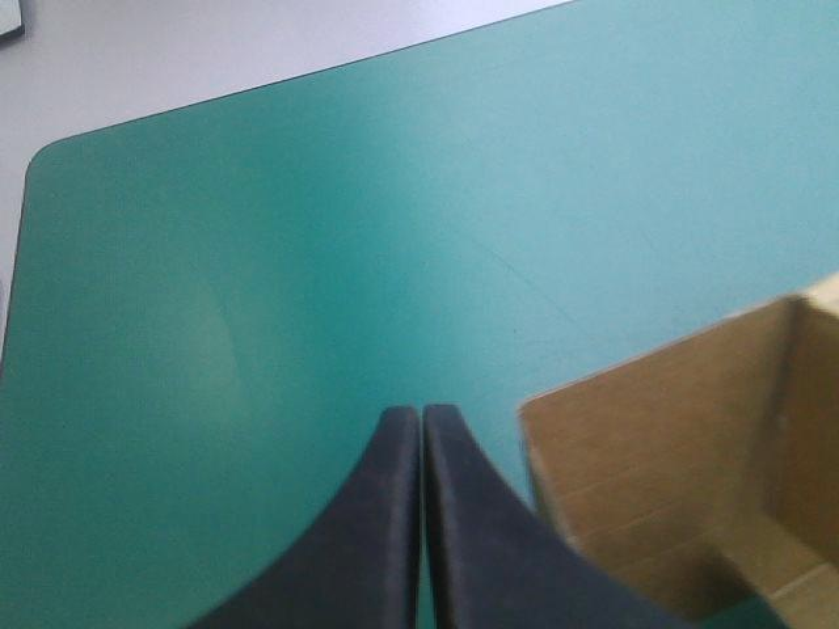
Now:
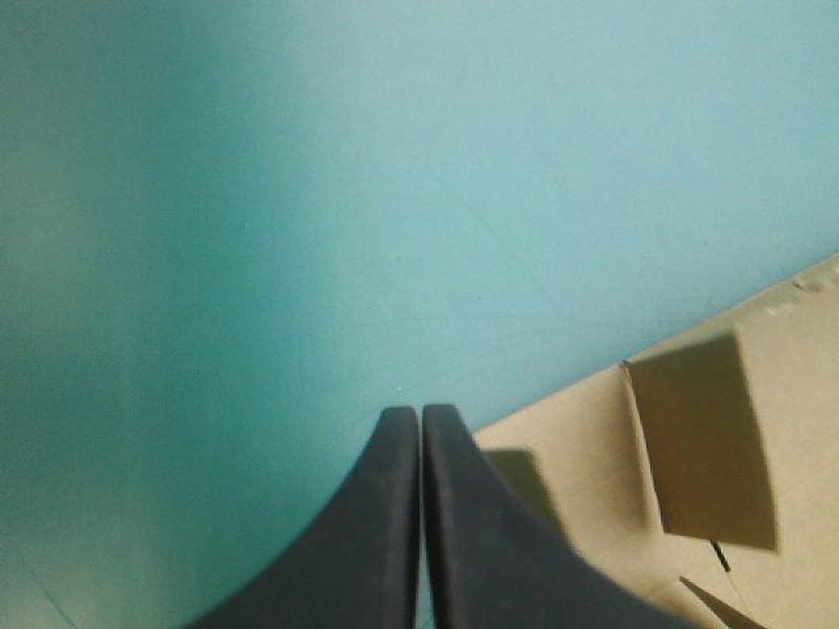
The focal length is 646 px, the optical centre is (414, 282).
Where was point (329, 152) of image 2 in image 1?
[386, 235]
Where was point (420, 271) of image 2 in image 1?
[462, 314]
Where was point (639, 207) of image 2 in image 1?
[647, 236]
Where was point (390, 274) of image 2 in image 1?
[438, 320]
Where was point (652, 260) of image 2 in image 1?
[663, 277]
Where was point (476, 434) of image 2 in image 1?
[518, 438]
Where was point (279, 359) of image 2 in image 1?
[358, 395]
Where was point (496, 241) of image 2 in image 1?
[523, 282]
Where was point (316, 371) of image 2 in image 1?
[386, 401]
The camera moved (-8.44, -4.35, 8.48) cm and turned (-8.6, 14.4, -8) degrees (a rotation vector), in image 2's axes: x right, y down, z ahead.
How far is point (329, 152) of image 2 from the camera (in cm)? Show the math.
In image 1: (386, 235)
Lens distortion: small
Without the rotation = (386, 235) rotated by (8.6, -14.4, 8) degrees = (230, 116)
Shift in x = 230 − 329 = -99 px
Pixels from centre = 230 − 414 = -184 px
Depth = (focal length × move right − pixels from centre × move ahead) ÷ shift = (646 × (-8.44) − (-184) × 8.48) ÷ (-99) = (-5452.24 − (-1560.32)) ÷ (-99) = -3891.92 ÷ (-99) = 39.3 cm
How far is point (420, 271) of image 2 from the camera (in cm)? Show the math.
In image 1: (462, 314)
Lens distortion: small
Without the rotation = (462, 314) rotated by (8.6, -14.4, 8) degrees = (300, 211)
Shift in x = 300 − 420 = -120 px
Pixels from centre = 300 − 414 = -114 px
Depth = (focal length × move right − pixels from centre × move ahead) ÷ shift = (646 × (-8.44) − (-114) × 8.48) ÷ (-120) = (-5452.24 − (-966.72)) ÷ (-120) = -4485.52 ÷ (-120) = 37.4 cm
